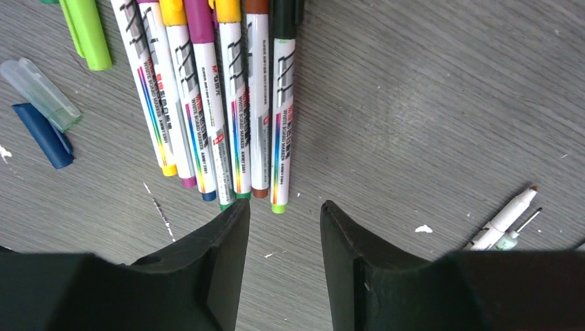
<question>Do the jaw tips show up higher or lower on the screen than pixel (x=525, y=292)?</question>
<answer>higher</answer>
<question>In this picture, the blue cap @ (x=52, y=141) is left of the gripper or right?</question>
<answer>left</answer>
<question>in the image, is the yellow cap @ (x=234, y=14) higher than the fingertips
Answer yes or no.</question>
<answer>yes</answer>
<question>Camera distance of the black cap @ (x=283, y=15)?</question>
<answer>0.129 meters</answer>
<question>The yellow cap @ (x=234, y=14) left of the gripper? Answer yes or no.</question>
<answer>yes</answer>
